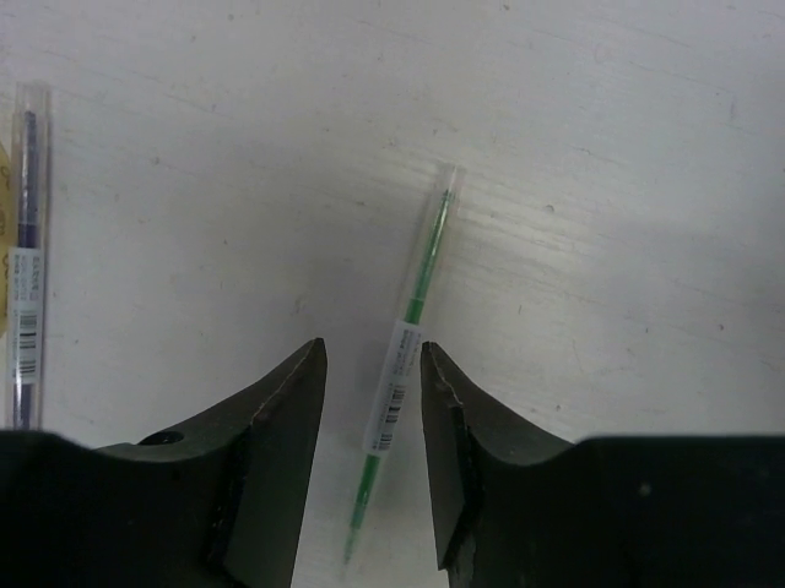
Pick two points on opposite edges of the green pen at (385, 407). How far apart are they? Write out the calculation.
True size ≈ 14.9 cm
Edge pixels: (343, 561), (453, 167)
Size in pixels = √((453 - 343)² + (561 - 167)²) = 409 px
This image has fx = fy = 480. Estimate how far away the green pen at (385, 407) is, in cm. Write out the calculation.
Depth = focal length × true size / size in pixels = 480 × 14.9 / 409 = 17.5 cm
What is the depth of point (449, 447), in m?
0.08
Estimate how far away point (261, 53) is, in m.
0.16
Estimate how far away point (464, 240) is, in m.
0.16
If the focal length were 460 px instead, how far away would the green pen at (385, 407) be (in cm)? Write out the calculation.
Depth = focal length × true size / size in pixels = 460 × 14.9 / 409 = 16.8 cm
